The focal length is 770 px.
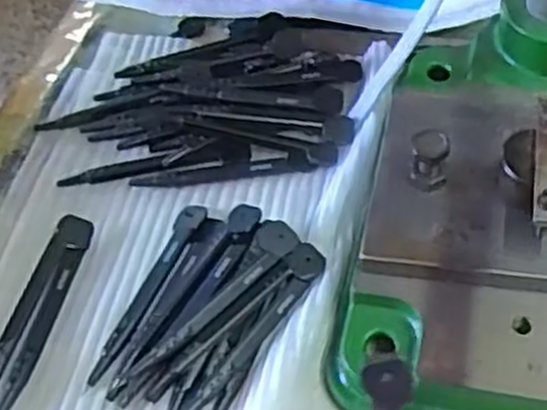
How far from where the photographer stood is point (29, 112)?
480 millimetres

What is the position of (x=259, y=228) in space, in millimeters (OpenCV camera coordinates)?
(-4, 11, 390)

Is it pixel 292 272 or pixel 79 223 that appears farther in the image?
pixel 79 223

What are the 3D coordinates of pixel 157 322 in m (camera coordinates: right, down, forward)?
(-0.049, 0.052, 0.372)

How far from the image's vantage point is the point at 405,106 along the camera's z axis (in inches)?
14.94

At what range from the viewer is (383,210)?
0.349 meters

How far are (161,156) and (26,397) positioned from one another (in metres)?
0.134

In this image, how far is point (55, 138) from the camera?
46.0 cm

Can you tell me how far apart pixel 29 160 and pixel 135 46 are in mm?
97

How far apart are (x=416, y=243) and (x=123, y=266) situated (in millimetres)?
152

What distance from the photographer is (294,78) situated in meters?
0.447

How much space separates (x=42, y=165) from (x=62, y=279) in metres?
0.074

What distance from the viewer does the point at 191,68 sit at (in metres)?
0.457

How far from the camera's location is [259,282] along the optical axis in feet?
1.224

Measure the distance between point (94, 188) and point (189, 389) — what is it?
12.8 centimetres

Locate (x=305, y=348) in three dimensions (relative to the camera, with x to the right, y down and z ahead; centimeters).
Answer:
(1.6, 6.4, 35.3)

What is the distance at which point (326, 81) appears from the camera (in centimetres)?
44.6

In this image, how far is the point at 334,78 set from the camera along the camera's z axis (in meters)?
0.447

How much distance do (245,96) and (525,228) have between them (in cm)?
18.0
